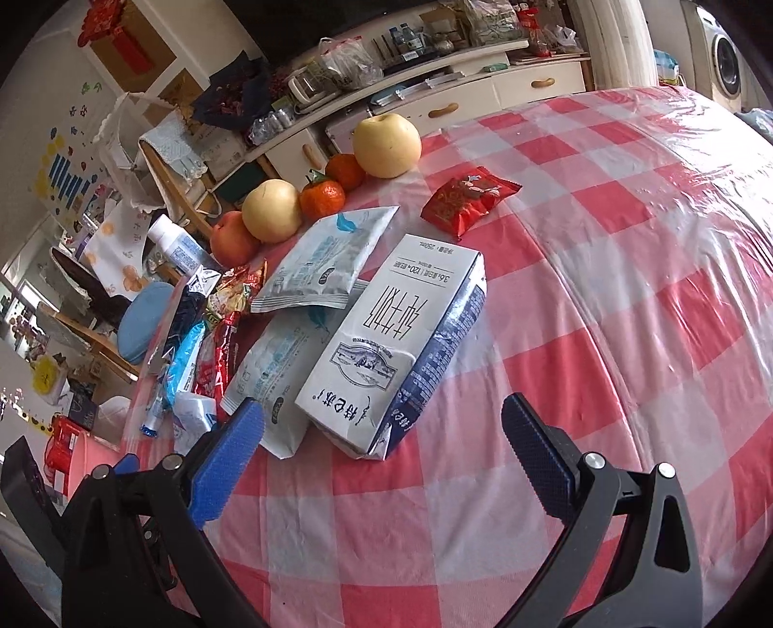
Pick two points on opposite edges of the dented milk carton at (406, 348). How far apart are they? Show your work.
Real size ≈ 6.5 cm
Endpoints: (348, 313), (445, 372)
Apparent size = sqrt((445 - 348)^2 + (372 - 313)^2) = 114 px
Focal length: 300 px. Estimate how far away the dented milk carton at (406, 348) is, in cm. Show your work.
Depth = focal length * real size / apparent size = 300 * 6.5 / 114 = 17.1 cm
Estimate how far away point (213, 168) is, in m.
1.290
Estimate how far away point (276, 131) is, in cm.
109.6
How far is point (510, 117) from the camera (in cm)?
31.1
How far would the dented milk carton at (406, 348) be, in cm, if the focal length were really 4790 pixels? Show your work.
Depth = focal length * real size / apparent size = 4790 * 6.5 / 114 = 273.1 cm
